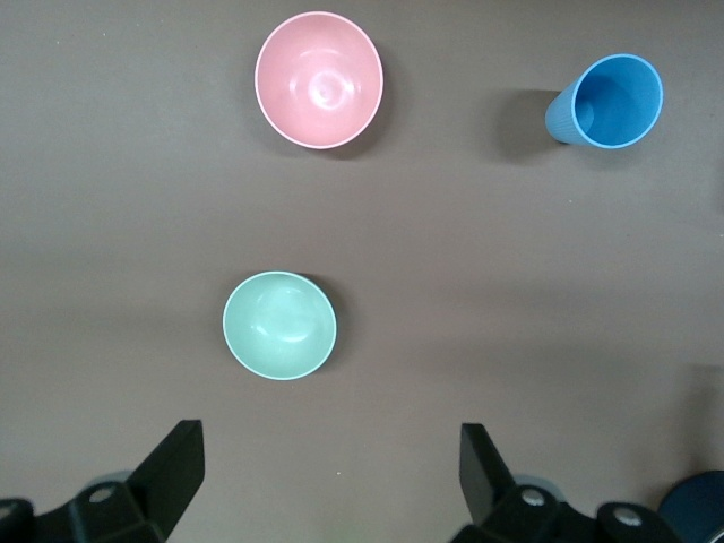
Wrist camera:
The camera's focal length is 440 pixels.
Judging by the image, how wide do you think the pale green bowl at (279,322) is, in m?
Around 0.134 m.
